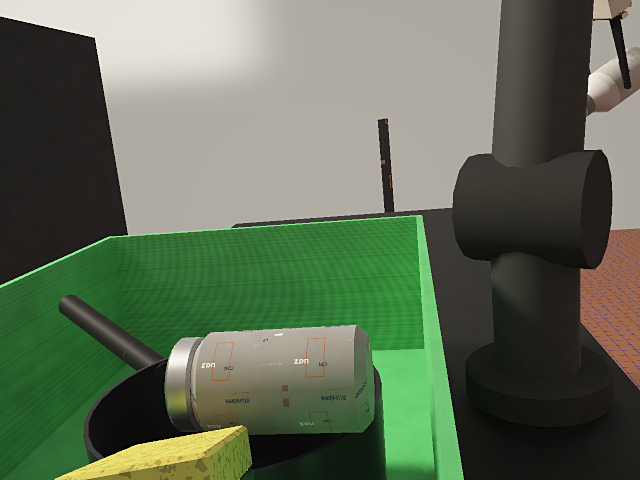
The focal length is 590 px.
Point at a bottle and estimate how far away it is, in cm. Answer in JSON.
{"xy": [612, 83], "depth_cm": 73.0}
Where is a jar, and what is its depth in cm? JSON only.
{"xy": [273, 381], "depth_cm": 32.2}
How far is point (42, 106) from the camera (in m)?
1.45
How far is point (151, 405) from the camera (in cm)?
47.0
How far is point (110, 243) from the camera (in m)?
0.76
